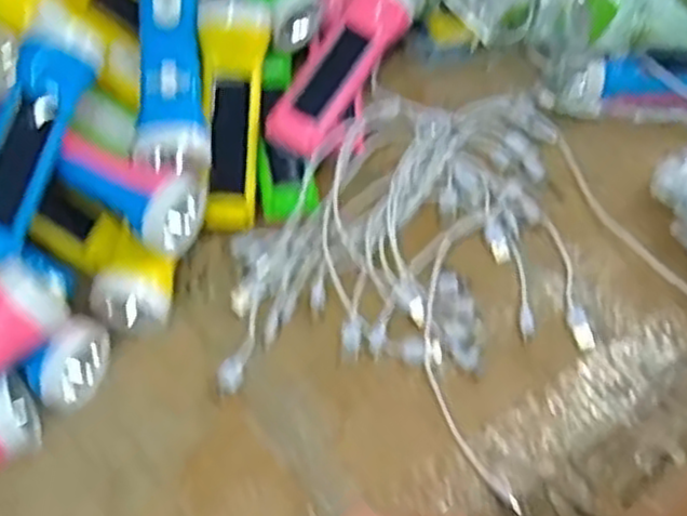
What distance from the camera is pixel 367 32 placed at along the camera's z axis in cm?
62.3

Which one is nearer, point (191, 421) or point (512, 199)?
point (191, 421)

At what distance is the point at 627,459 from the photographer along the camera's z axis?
1.853ft

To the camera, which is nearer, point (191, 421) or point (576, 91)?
point (191, 421)

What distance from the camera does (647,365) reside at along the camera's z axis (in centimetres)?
59.3

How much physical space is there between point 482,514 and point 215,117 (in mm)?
331

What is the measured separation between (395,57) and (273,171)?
0.172 m

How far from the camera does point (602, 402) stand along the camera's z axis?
0.580 meters

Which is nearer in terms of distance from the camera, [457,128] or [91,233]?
[91,233]

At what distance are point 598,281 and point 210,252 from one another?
299 millimetres

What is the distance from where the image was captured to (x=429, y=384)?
1.884ft

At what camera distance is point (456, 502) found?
0.546 meters

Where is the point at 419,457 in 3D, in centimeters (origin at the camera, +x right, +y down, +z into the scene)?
(5.2, 13.4, 55.6)

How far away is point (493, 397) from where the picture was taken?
57.9 cm

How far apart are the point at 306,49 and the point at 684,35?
0.311 metres

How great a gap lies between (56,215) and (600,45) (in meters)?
0.431

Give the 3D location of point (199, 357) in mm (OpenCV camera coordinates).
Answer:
(-102, 70, 578)

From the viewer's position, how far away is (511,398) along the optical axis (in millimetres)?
579

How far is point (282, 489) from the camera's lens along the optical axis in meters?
0.545

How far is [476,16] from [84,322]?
374 millimetres

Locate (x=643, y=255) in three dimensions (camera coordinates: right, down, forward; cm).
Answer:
(23.2, -0.2, 62.3)
